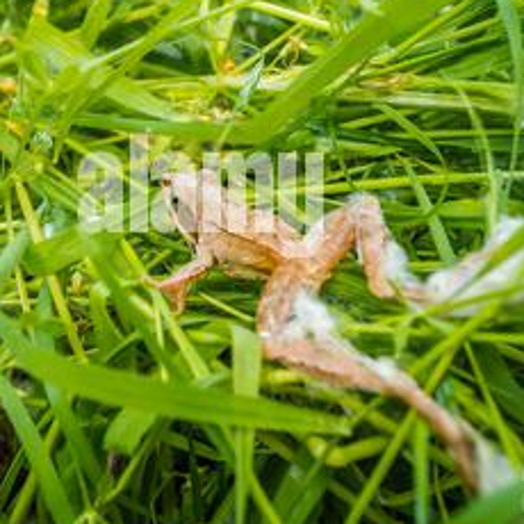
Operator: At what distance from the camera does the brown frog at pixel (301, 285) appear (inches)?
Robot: About 15.0 in
